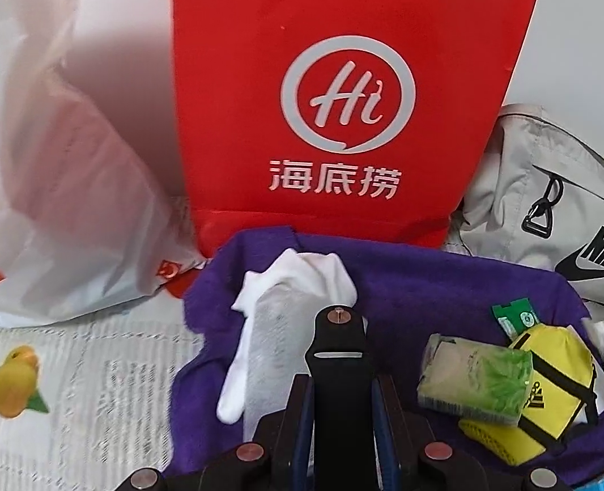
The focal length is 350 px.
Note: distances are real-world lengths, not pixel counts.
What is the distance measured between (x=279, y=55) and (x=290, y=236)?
140mm

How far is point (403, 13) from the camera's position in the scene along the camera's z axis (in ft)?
0.55

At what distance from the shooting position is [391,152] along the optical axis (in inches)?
9.32

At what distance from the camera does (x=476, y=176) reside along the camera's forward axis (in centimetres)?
31.3

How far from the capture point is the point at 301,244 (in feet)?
0.93

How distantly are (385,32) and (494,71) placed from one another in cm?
8.1

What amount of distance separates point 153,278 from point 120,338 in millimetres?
57

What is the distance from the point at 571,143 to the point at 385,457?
1.111ft

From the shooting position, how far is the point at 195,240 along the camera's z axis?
1.010ft

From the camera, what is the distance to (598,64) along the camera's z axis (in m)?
0.29

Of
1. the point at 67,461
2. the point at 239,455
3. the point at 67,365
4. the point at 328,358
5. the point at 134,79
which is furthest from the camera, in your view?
the point at 134,79

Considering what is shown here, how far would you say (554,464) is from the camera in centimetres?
16.4

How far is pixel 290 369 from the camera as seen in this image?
0.589 feet

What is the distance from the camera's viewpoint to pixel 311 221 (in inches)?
11.12

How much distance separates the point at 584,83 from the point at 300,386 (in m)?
0.51

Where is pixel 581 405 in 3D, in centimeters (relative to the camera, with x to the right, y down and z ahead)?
(20.1, 10.9, 17.1)

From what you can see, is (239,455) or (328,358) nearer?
(239,455)

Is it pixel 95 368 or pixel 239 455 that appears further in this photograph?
pixel 95 368

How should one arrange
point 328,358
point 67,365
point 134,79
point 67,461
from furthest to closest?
point 134,79, point 67,365, point 67,461, point 328,358

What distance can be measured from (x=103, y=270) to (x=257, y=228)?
0.417 ft

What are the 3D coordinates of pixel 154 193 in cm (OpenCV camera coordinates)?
(-11.7, -4.4, 25.8)

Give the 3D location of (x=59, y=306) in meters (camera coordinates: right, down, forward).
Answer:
(-0.183, 0.037, 0.212)

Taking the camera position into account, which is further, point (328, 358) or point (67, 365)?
point (67, 365)
